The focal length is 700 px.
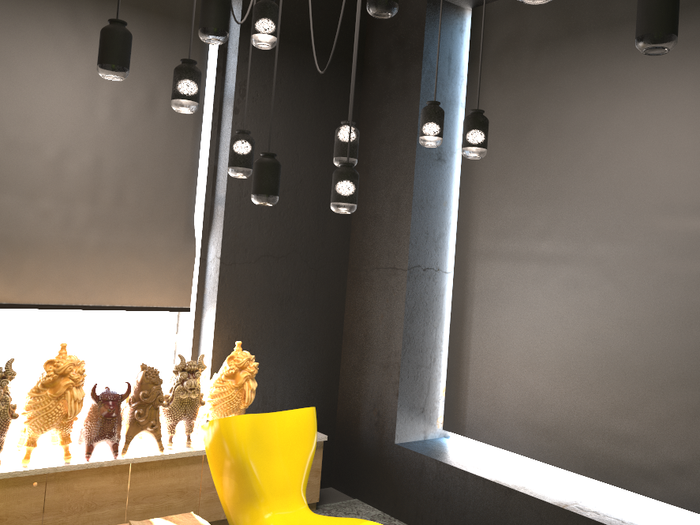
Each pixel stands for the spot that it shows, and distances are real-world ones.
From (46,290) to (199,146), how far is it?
141cm

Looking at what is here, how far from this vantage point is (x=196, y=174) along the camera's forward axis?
193 inches

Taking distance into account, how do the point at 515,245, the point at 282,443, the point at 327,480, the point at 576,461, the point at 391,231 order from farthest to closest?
the point at 327,480
the point at 391,231
the point at 515,245
the point at 576,461
the point at 282,443

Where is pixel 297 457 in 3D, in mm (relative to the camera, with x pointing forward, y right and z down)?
(3911, -292, 1073)

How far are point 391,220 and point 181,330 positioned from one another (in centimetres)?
171

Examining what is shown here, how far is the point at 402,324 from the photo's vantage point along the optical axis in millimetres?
4924

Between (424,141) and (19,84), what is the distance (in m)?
30.9

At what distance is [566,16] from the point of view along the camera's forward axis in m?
4.48

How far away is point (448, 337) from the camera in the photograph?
5.20m

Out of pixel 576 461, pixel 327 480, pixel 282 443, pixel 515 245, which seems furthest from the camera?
pixel 327 480

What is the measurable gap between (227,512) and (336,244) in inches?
88.3

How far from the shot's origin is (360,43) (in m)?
5.42

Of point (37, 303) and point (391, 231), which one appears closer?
point (37, 303)

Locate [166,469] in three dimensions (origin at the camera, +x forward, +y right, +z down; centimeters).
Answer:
(420, -108, 122)

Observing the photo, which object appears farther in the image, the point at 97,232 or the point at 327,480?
the point at 327,480

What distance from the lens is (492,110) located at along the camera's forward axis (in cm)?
494

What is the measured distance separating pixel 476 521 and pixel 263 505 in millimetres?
1395

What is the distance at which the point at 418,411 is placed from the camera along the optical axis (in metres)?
5.05

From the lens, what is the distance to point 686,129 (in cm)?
382

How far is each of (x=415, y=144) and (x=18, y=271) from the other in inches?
107

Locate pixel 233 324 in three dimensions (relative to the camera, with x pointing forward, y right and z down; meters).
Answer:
(4.87, -0.80, 0.42)

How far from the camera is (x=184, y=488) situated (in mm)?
4279
